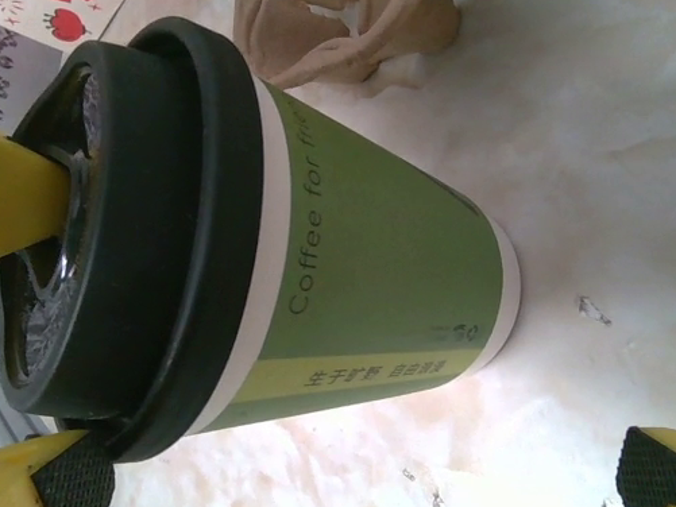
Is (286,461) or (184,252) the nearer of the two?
(184,252)

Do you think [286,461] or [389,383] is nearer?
[389,383]

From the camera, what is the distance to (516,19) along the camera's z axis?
6.92 inches

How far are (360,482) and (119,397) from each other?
5.30 inches

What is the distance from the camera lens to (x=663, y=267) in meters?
0.133

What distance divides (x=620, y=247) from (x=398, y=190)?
0.230ft

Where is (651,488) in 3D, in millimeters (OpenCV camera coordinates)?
(50, 38, 82)

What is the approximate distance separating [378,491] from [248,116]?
154 mm

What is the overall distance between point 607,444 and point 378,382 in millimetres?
68

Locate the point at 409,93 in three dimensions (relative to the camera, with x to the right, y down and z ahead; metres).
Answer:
(0.028, -0.063, 0.207)

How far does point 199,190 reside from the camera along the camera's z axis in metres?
0.084

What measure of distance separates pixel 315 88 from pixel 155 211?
18.6cm

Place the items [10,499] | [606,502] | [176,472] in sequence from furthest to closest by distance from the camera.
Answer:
[176,472]
[606,502]
[10,499]

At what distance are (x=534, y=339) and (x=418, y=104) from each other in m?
0.099

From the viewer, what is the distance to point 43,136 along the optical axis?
0.120 metres

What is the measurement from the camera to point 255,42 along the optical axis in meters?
0.217

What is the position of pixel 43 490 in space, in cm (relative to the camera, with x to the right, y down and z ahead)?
(-4.3, 3.4, 7.8)

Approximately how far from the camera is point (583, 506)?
0.139 m

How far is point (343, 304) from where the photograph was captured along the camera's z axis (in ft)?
0.327

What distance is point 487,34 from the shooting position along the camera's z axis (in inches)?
7.22

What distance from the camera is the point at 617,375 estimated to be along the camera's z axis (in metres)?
0.138

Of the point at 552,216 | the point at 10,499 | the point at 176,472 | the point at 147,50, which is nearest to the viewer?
the point at 10,499

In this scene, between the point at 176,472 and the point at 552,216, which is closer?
the point at 552,216
